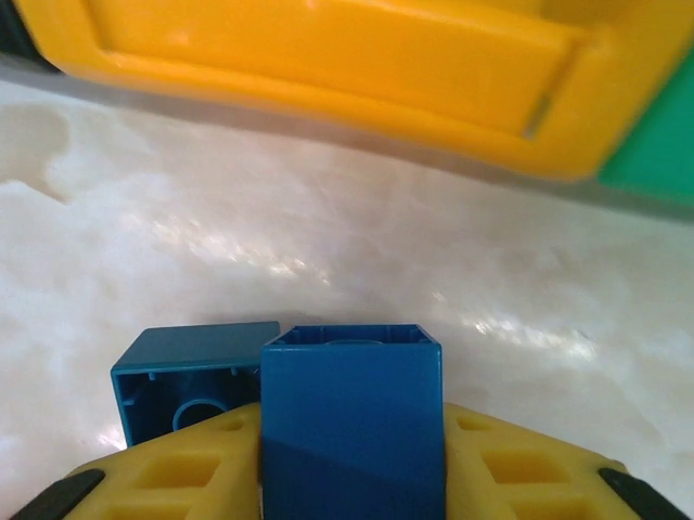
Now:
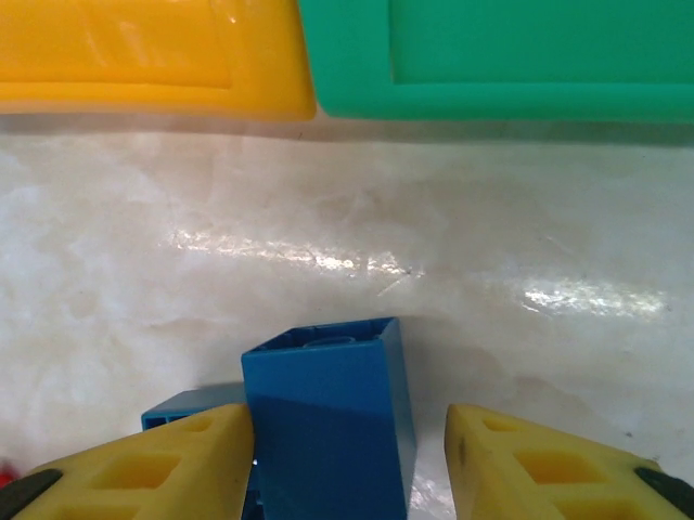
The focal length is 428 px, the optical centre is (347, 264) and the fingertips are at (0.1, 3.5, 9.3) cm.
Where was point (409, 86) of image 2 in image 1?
out of view
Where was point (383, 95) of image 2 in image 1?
out of view
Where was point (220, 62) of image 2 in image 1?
[522, 111]
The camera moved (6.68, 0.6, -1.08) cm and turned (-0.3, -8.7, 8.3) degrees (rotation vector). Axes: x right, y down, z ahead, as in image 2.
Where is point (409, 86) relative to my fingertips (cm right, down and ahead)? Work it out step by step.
Same point in image 1: out of view, so can't triangulate
Estimated depth ≈ 7.8 cm
Right of the camera = (x - centre x) * depth / focal length = (409 - 347) * 7.8 / 428 = 1.1 cm
Down from the camera = (y - centre y) * depth / focal length = (86 - 264) * 7.8 / 428 = -3.2 cm
Offset = (right, down, depth) - fingertips = (1.1, -3.2, 7.8) - (0.1, 3.5, 9.3) = (1.0, -6.7, -1.5) cm
If I closed now, would that point be between the fingertips? no
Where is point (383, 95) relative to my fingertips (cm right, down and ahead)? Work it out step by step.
Same point in image 1: out of view, so can't triangulate
Estimated depth ≈ 8.0 cm
Right of the camera = (x - centre x) * depth / focal length = (383 - 347) * 8.0 / 428 = 0.7 cm
Down from the camera = (y - centre y) * depth / focal length = (95 - 264) * 8.0 / 428 = -3.2 cm
Offset = (right, down, depth) - fingertips = (0.7, -3.2, 8.0) - (0.1, 3.5, 9.3) = (0.6, -6.7, -1.3) cm
If I closed now, would that point be between the fingertips? no
